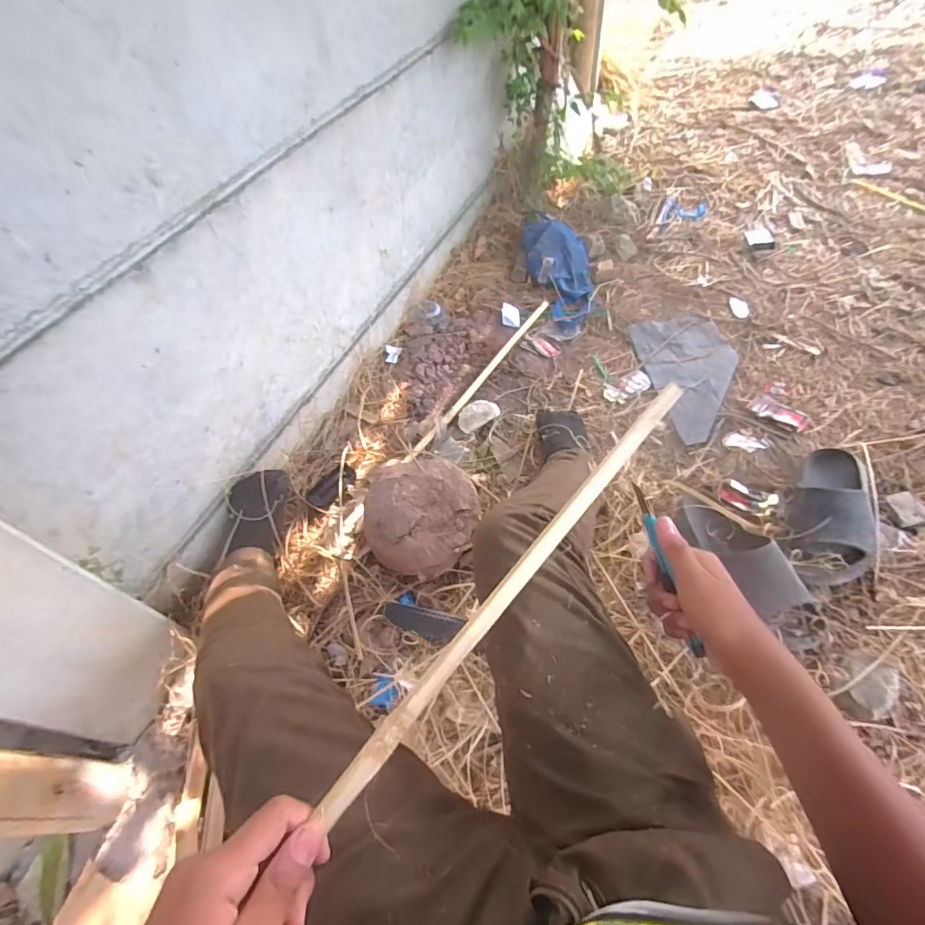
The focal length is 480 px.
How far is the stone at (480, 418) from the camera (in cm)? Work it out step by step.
Opposite edges: (458, 429), (494, 403)
Real size ≈ 10.3 cm
Size in the image = sqrt((494 - 458)^2 + (429 - 403)^2) = 44 px
Depth = focal length * real size / size in the image = 480 * 10.3 / 44 = 112.4 cm
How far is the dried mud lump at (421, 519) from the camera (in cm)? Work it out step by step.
Opposite edges: (421, 459), (421, 580)
Real size ≈ 23.0 cm
Size in the image = 580 - 459 = 121 px
Depth = focal length * real size / size in the image = 480 * 23.0 / 121 = 91.2 cm
